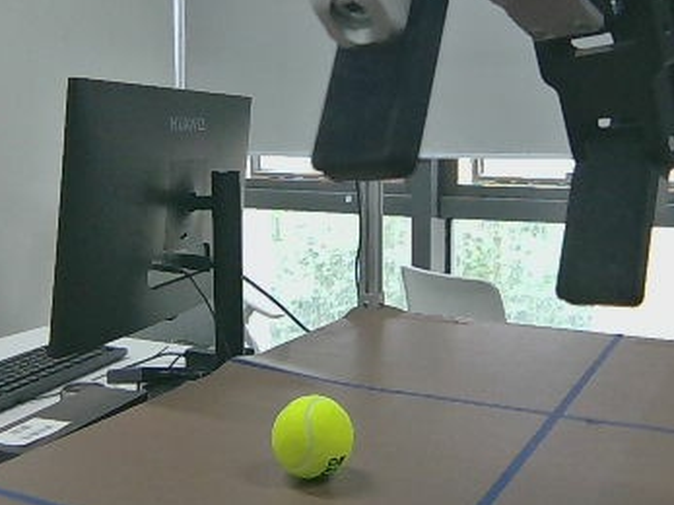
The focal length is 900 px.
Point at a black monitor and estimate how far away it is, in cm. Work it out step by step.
Position in the image: (152, 164)
Edges: (146, 326), (154, 87)
Apparent span = √((154 − 146)² + (326 − 87)²) = 239 px
Real span ≈ 31.1 cm
Depth = focal length × real span / apparent span = 900 × 31.1 / 239 = 117.1 cm
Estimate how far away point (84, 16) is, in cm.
261.8
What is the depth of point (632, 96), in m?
0.23
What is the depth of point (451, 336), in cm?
124.9
